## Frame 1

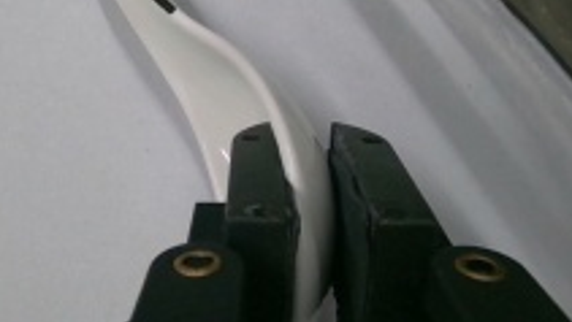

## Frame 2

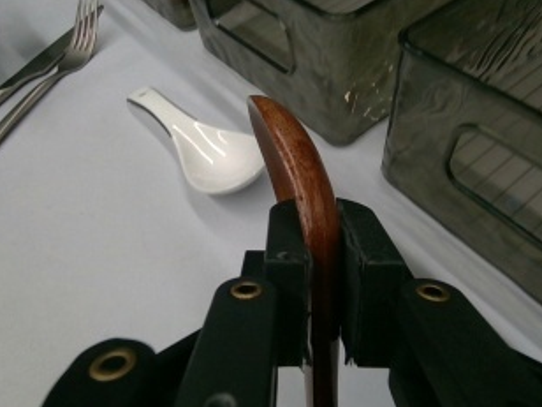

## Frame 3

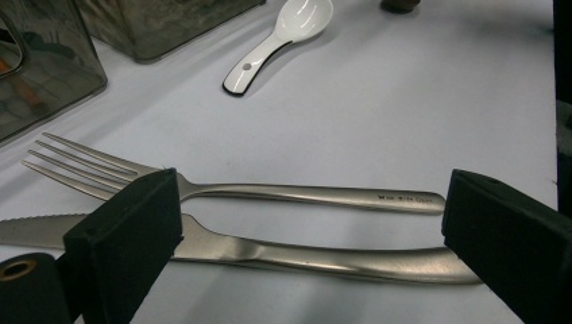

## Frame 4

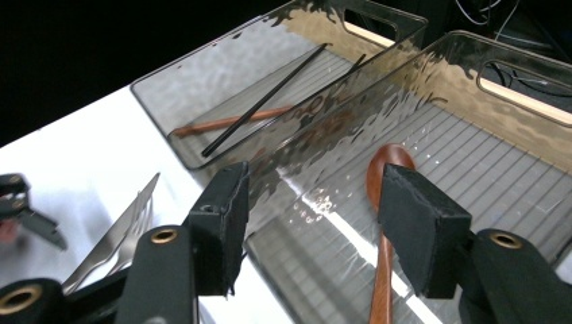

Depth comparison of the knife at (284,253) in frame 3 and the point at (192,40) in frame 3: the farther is the point at (192,40) in frame 3.
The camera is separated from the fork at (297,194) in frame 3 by 14.5cm.
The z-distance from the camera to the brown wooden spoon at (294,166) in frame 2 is 9.1cm.
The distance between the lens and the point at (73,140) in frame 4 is 37.4cm.
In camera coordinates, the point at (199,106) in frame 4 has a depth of 35.4cm.
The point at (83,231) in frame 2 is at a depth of 20.4cm.
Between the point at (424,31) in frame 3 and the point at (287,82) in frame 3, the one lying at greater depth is the point at (424,31) in frame 3.
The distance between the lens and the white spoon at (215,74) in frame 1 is 11.0cm.
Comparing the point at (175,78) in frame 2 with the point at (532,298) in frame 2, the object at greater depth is the point at (175,78) in frame 2.
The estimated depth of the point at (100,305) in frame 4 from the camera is 6.0cm.
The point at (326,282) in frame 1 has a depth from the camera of 8.9cm.
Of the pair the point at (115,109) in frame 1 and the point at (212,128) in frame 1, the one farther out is the point at (115,109) in frame 1.
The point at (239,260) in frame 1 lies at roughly 6.9cm from the camera.
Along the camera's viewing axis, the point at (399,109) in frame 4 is 28.4cm out.
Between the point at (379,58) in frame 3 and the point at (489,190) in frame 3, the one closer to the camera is the point at (489,190) in frame 3.
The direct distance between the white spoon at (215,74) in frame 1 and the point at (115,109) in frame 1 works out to 3.6cm.
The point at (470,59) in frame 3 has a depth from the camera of 25.7cm.
